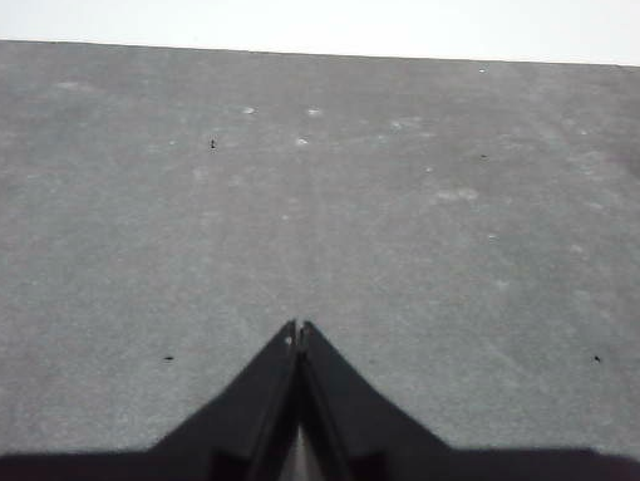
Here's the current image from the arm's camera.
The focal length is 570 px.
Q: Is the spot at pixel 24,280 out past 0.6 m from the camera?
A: No
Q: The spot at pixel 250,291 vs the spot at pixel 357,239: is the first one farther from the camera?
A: No
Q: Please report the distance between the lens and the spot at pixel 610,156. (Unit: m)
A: 0.513 m, roughly.
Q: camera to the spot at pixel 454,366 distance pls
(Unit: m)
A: Roughly 0.291 m from the viewpoint.
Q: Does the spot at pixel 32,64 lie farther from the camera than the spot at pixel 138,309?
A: Yes
